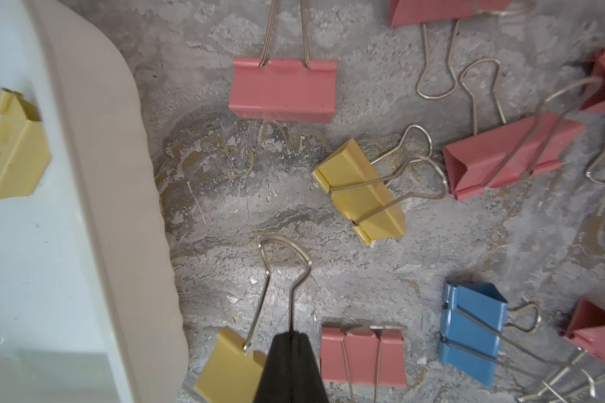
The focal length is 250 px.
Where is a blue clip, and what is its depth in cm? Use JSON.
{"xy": [477, 299], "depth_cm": 13.9}
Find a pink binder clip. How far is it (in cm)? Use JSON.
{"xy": [280, 89], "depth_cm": 12.0}
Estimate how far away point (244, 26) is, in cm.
12.9
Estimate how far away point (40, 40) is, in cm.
7.4
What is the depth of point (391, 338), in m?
0.155
